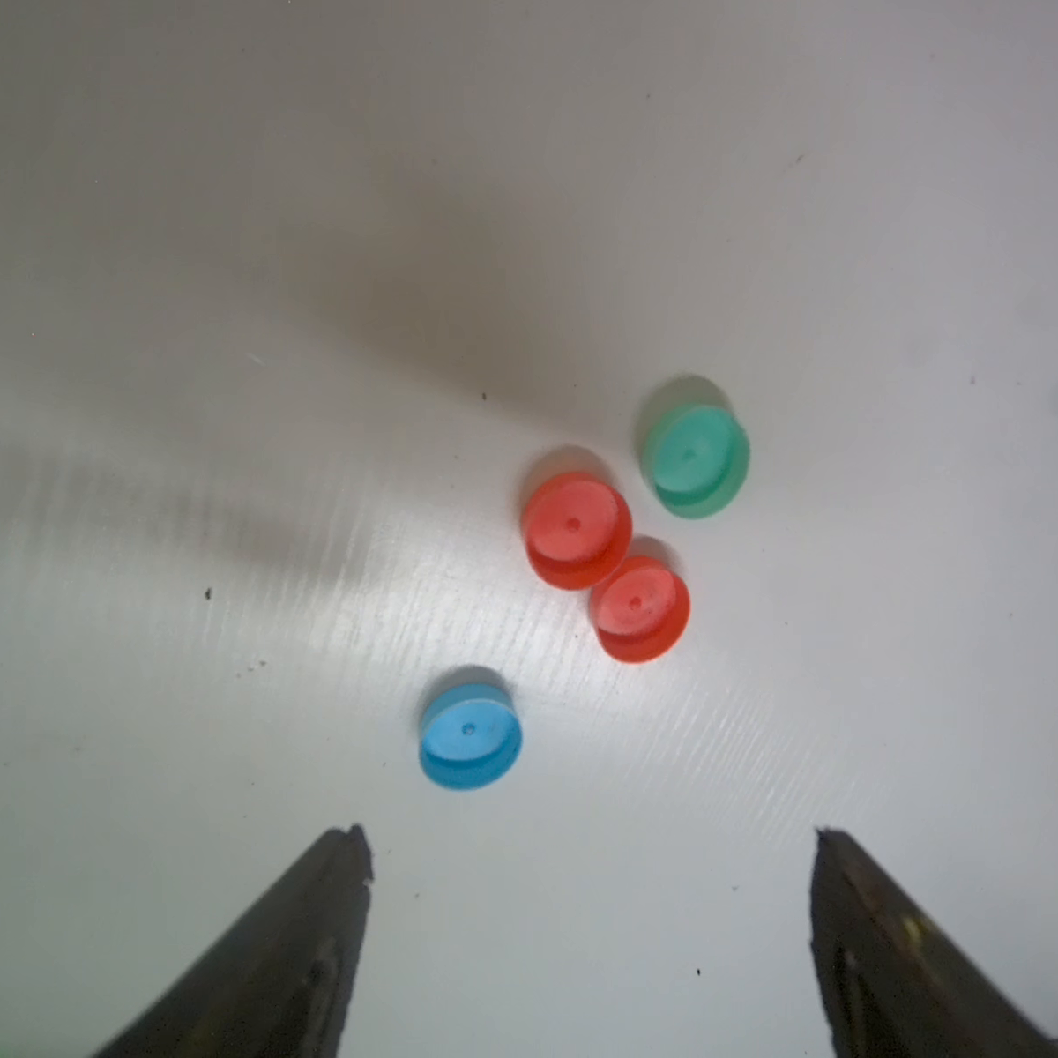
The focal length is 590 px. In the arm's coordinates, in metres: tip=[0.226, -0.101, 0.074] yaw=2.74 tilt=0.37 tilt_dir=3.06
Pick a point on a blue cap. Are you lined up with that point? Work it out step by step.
Blue cap: at (470, 738)
Spot straight below the gripper: (499, 651)
Gap right in the image ~ -0.010 m
Gap up in the image ~ -0.023 m
Image right, in the arm's axes = (cos(yaw), sin(yaw)) = (cos(2.74), sin(2.74)) = (-0.920, 0.391)
Image up, in the arm's axes = (-sin(yaw), cos(yaw)) = (-0.391, -0.920)
Move = gap right * image right + gap up * image up = -0.010 * (-0.920, 0.391) + (-0.023) * (-0.391, -0.920) = (0.018, 0.017) m
New position = tip + move = (0.226, -0.101) + (0.018, 0.017) = (0.244, -0.084) m
Distance to move = sqrt(0.018**2 + 0.017**2) = 0.025 m
Lined up (within 0.02 m)? 0.025 >= 0.02, so no
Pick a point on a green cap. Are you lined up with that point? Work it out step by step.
Green cap: at (696, 458)
Spot straight below the gripper: (499, 651)
Gap right in the image ~ 0.051 m
Gap up in the image ~ 0.044 m
Image right, in the arm's axes = (cos(yaw), sin(yaw)) = (cos(2.74), sin(2.74)) = (-0.920, 0.391)
Image up, in the arm's axes = (-sin(yaw), cos(yaw)) = (-0.391, -0.920)
Move = gap right * image right + gap up * image up = 0.051 * (-0.920, 0.391) + 0.044 * (-0.391, -0.920) = (-0.064, -0.021) m
New position = tip + move = (0.226, -0.101) + (-0.064, -0.021) = (0.162, -0.122) m
Distance to move = sqrt((-0.064)**2 + (-0.021)**2) = 0.067 m
Lined up (within 0.02 m)? 0.067 >= 0.02, so no
